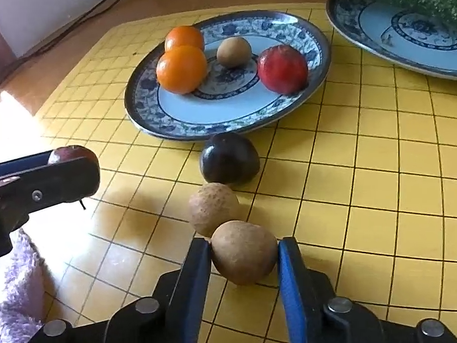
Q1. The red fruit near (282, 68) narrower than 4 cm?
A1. Yes

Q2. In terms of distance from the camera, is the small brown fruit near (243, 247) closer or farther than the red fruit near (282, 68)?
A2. Closer

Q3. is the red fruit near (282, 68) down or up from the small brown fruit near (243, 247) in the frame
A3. Up

